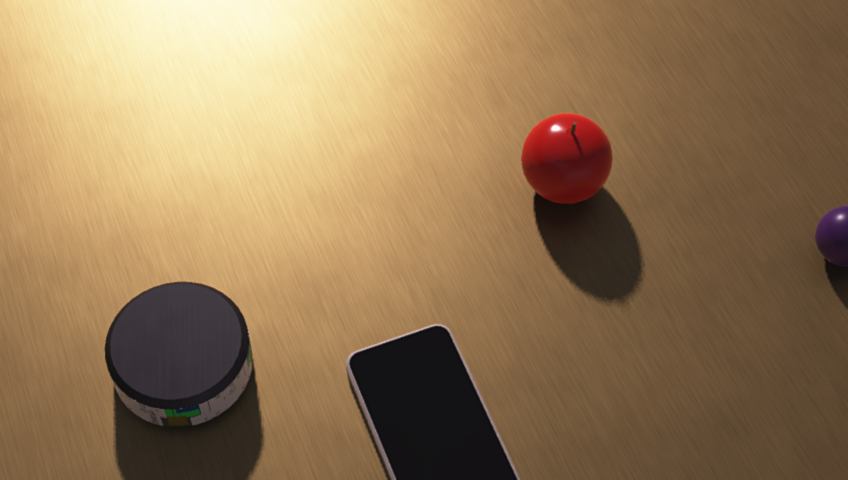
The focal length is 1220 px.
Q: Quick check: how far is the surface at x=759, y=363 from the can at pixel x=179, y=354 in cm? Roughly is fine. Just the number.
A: 36
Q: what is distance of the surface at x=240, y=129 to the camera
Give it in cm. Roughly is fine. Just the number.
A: 85
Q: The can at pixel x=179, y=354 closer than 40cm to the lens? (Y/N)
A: N
